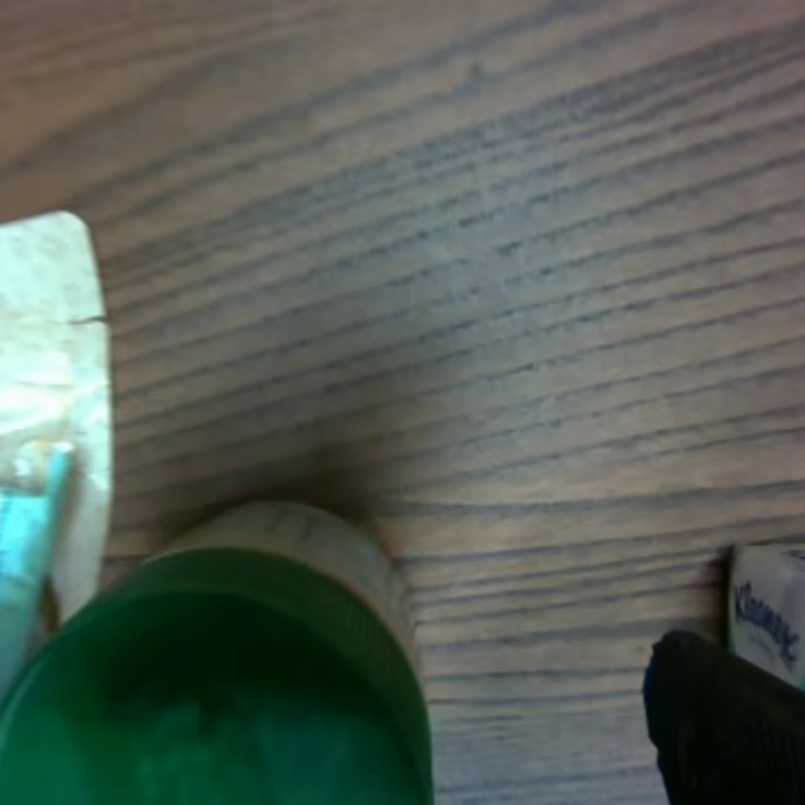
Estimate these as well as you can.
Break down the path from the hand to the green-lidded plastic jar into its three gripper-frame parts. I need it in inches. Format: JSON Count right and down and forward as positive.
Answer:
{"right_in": -0.4, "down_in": 0.3, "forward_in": 0.1}
